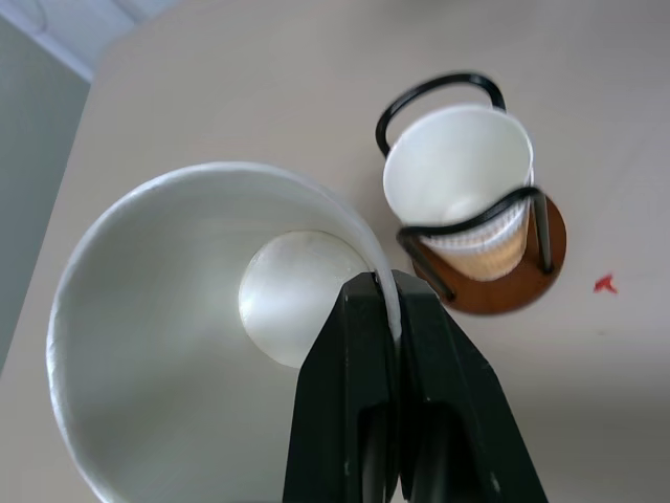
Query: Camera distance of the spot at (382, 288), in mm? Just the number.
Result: 75
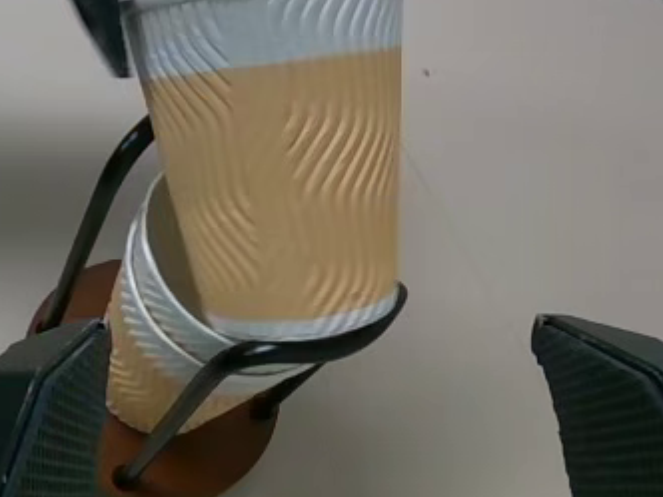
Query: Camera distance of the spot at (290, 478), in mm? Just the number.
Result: 314
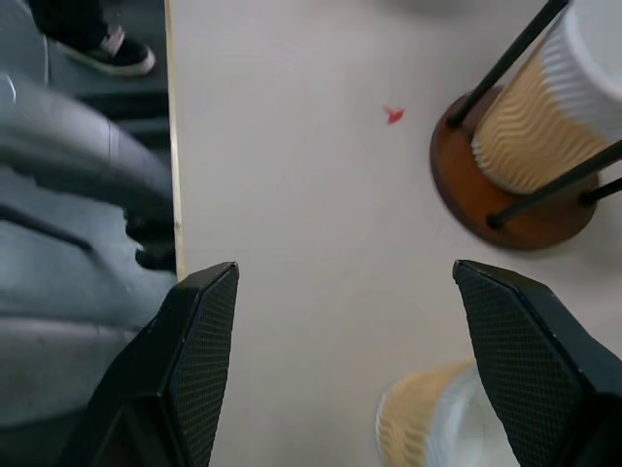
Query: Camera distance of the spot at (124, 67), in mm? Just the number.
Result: 1063
